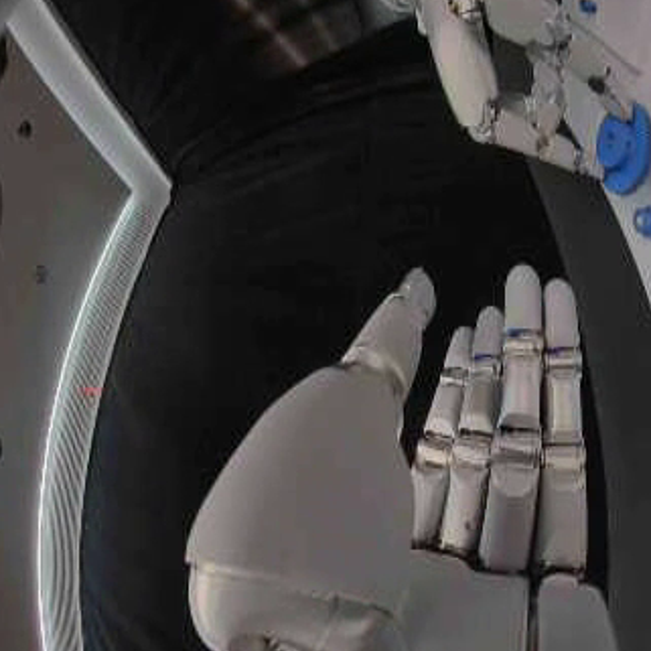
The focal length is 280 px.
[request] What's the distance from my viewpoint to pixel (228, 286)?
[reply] Looks like 96.5 cm.
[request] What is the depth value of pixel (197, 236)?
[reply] It's roughly 121.7 cm from the lens.
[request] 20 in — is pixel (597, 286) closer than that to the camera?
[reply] yes
